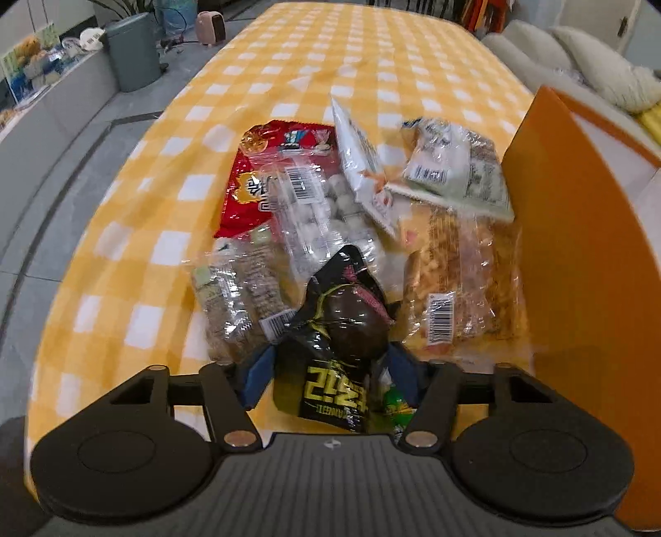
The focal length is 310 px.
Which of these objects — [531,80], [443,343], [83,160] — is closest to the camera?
[443,343]

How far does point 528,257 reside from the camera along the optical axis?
0.198 meters

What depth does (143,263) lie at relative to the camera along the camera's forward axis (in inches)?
7.62

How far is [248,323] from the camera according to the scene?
15.7 centimetres

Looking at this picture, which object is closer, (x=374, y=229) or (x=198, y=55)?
(x=374, y=229)

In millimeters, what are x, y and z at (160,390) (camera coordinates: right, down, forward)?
(-50, 33, 75)

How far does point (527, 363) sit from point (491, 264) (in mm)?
76

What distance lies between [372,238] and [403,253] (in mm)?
30

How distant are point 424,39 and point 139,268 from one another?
26.56 inches

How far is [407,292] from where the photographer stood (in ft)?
0.584

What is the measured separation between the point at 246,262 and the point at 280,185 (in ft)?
0.174

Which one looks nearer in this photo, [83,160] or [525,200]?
[525,200]

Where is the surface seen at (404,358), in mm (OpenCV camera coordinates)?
(27, 31, 112)

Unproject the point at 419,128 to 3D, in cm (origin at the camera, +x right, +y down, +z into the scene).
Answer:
(7.6, -12.9, 24.0)

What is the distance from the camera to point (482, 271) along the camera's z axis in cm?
16.7

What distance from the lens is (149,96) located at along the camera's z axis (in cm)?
106.3

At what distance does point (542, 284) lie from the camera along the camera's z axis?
7.00 inches

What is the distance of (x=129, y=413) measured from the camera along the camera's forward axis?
61 mm

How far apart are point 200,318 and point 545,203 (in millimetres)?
246

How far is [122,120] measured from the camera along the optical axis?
0.967 metres

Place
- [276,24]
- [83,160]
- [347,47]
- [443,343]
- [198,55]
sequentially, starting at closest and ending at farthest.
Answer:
[443,343], [347,47], [276,24], [83,160], [198,55]

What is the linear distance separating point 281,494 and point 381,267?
0.167 m

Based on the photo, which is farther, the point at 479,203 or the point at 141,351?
the point at 479,203
